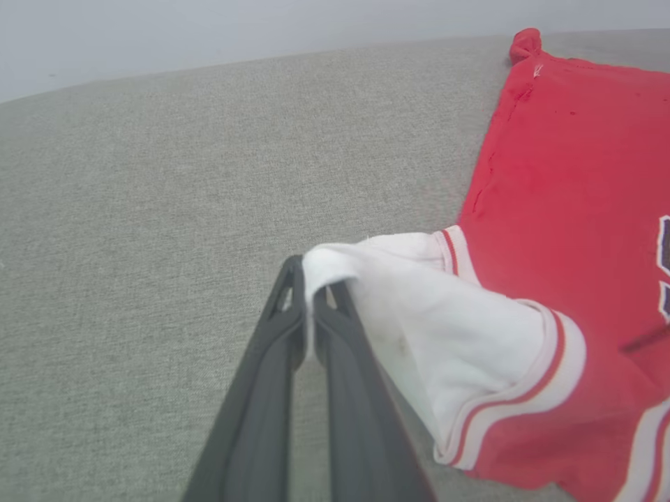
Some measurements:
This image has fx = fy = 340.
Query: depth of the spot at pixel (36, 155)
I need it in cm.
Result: 26.2 cm
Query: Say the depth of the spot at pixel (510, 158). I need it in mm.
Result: 234 mm
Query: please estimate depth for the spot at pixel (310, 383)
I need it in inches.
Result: 6.0 in
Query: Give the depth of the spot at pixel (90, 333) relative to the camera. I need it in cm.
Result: 17.0 cm
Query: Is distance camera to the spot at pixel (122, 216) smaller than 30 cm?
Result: yes
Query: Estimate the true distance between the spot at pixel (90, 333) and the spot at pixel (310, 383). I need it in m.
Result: 0.118 m
